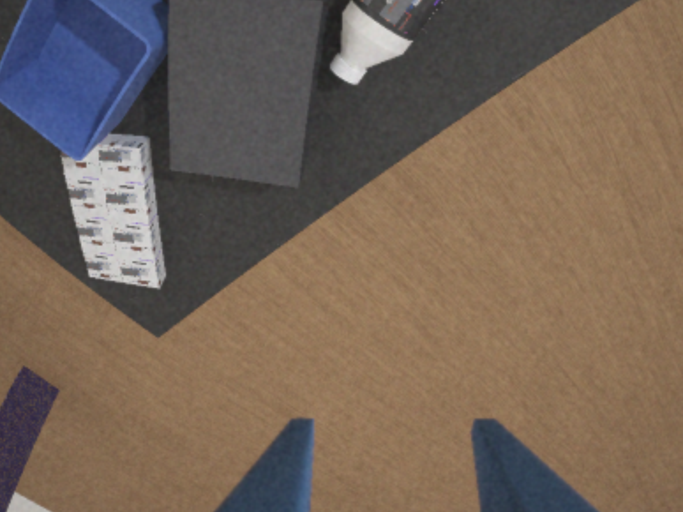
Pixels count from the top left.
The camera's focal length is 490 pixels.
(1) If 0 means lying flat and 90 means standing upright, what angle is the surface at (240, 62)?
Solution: 0 degrees.
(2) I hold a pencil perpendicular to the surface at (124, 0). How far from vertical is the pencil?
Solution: 90 degrees.
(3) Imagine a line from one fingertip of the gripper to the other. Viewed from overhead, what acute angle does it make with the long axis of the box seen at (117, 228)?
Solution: 84 degrees.
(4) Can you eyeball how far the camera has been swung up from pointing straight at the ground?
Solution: 39 degrees.
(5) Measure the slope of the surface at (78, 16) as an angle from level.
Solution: 0 degrees.
